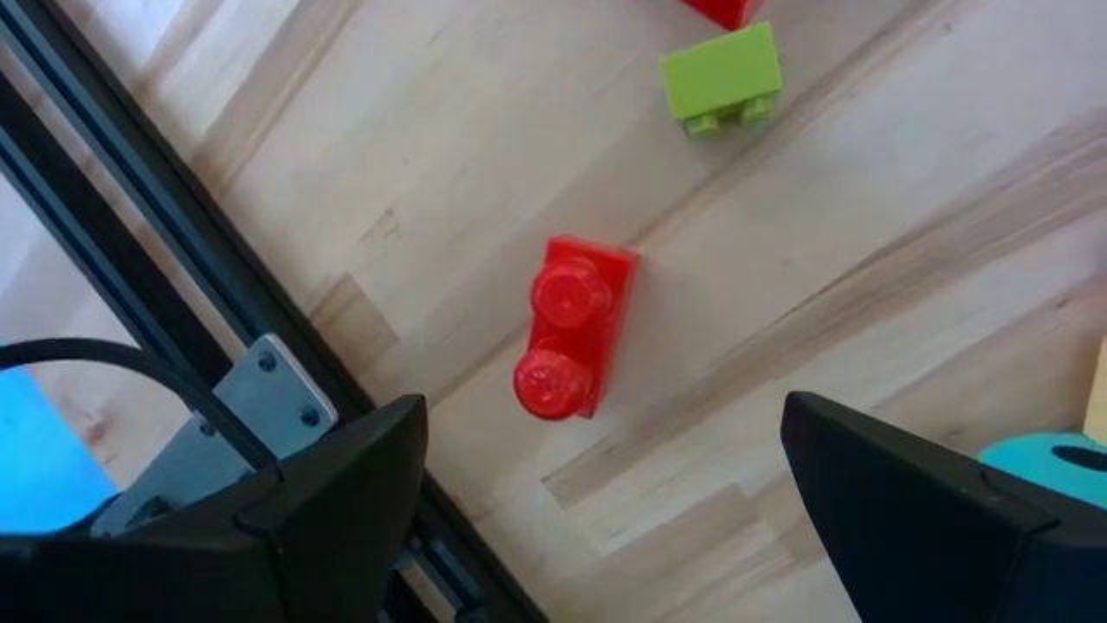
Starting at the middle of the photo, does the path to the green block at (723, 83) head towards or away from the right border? towards
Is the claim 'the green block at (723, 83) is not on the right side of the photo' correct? no
